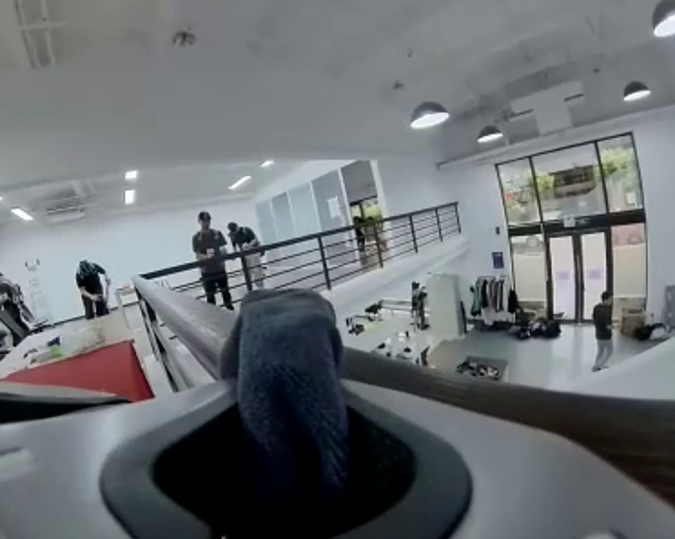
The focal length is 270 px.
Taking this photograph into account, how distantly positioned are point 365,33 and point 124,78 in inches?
115.58

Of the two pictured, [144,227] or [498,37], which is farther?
[144,227]

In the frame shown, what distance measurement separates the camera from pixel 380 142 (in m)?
4.92

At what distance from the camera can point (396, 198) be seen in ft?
18.34

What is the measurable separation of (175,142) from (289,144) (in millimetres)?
1616

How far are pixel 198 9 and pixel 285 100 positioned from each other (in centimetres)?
170.6

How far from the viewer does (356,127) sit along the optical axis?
14.451 feet

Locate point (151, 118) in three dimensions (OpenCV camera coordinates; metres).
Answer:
(-2.025, -1.667, 2.326)

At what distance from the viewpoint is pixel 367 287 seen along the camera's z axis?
428.3 cm

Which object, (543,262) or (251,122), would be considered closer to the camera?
(251,122)

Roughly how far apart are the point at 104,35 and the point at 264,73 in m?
1.99

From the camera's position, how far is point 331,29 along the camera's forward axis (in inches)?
102.28

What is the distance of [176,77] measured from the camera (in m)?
2.32

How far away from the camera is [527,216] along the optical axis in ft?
20.66

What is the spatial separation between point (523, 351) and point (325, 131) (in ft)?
20.57

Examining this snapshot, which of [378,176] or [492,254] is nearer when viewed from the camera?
[378,176]

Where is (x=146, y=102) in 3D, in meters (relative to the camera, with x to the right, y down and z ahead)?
(-2.055, -1.828, 2.218)

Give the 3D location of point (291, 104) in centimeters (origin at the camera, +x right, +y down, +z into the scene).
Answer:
(-60.6, -234.5, 343.7)

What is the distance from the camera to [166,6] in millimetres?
1569

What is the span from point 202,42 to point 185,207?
18.653 feet

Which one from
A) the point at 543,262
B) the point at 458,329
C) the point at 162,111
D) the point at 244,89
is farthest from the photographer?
the point at 458,329

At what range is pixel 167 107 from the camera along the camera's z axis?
2.40 meters

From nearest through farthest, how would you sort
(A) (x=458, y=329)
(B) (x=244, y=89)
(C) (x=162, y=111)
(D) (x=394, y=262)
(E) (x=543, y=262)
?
(C) (x=162, y=111) < (B) (x=244, y=89) < (D) (x=394, y=262) < (E) (x=543, y=262) < (A) (x=458, y=329)
